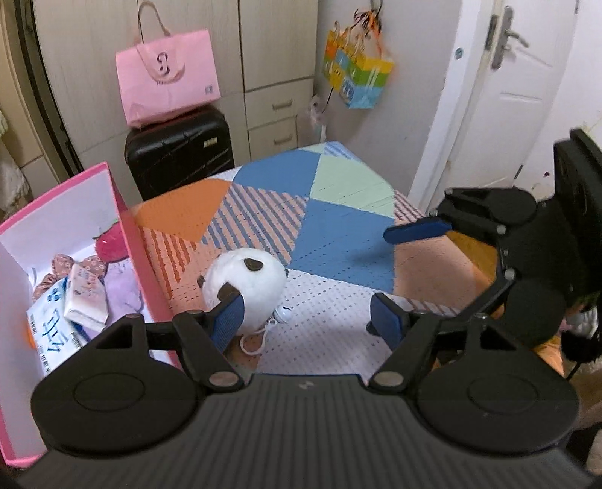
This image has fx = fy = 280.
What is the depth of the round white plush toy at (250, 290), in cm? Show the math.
Physical size ≈ 7.1 cm
Opposite edges: (216, 259), (273, 311)
Size in the image = √((273 - 216)² + (311 - 259)²) = 77 px
Distance = focal length · physical size / size in the image = 280 · 7.1 / 77 = 25.8 cm
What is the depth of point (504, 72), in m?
0.623
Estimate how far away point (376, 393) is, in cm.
5.5
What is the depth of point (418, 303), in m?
0.292
